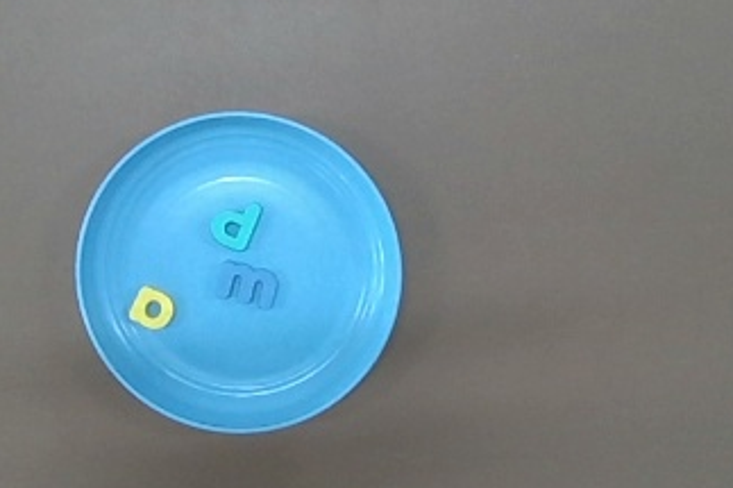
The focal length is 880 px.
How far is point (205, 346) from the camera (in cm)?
55.8
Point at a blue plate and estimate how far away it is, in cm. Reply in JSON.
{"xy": [289, 368], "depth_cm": 56.0}
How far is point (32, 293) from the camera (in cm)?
55.8
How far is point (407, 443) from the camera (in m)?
0.58
